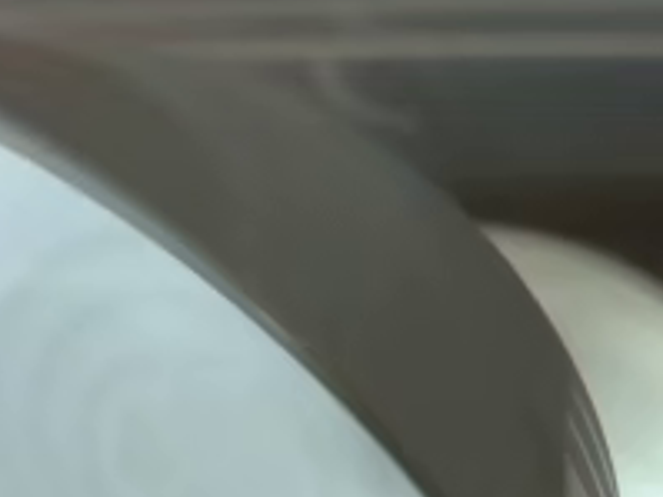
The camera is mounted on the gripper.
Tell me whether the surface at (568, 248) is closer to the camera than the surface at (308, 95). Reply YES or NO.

YES

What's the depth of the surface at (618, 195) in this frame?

Its depth is about 0.188 m.

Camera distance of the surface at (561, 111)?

Roughly 0.195 m from the viewpoint.

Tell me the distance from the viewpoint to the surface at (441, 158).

Roughly 0.208 m.

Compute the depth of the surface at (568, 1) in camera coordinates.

Maybe 0.195 m.

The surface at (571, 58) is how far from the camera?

It's about 0.195 m away.

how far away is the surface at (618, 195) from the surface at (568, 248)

That's roughly 0.013 m.

